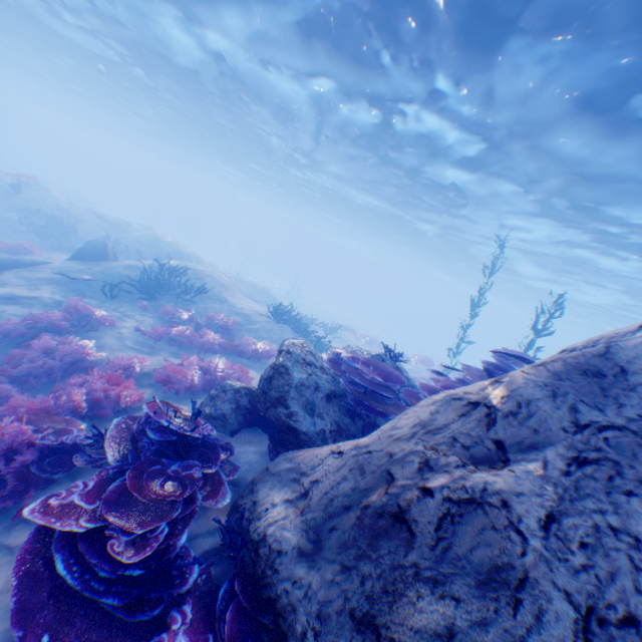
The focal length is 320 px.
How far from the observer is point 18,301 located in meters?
9.67

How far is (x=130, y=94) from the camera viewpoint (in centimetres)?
2747

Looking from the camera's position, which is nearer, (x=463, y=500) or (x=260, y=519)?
(x=463, y=500)

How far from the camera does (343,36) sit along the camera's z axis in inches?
421

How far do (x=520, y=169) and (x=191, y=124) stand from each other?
27425 millimetres

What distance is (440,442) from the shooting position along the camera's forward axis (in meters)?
3.37

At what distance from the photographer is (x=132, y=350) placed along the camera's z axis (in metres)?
9.08

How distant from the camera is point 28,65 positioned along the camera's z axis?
32500 mm

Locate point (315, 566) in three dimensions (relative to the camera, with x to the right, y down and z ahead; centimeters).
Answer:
(-5, 231, 302)

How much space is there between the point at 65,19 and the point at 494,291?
5196 cm

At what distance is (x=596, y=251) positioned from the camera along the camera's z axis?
18906 millimetres

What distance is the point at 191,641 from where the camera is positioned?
9.06 feet

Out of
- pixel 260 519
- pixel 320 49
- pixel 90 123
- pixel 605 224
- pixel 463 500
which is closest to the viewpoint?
pixel 463 500

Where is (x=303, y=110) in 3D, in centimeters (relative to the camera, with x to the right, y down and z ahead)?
(-93, -1118, 1708)

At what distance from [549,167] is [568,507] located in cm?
1483

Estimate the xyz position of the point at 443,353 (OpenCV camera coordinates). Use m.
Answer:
(24.33, 6.46, 63.56)

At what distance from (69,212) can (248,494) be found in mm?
25133

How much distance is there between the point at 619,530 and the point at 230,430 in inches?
195

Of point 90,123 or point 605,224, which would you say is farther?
point 90,123

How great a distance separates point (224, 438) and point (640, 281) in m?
27.3

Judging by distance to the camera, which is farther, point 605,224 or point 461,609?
point 605,224

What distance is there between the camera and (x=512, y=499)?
101 inches

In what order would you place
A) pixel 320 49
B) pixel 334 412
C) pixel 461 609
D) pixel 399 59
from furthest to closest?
pixel 320 49 → pixel 399 59 → pixel 334 412 → pixel 461 609
